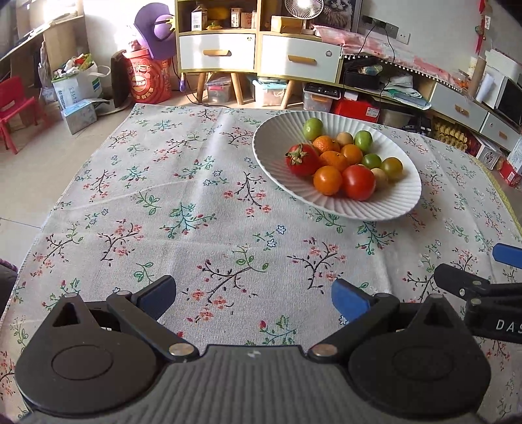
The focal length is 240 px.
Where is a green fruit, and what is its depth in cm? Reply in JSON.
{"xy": [312, 128], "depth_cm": 28.9}
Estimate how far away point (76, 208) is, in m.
0.24
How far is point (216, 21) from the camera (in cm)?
86.0
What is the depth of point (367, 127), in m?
0.31
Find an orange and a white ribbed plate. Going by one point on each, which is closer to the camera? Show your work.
Orange: at (327, 177), depth ≈ 22.5 cm
White ribbed plate: at (281, 131), depth ≈ 29.5 cm
Depths: 22.5 < 29.5
Closer: orange
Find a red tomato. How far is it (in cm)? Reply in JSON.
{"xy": [359, 181], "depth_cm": 22.3}
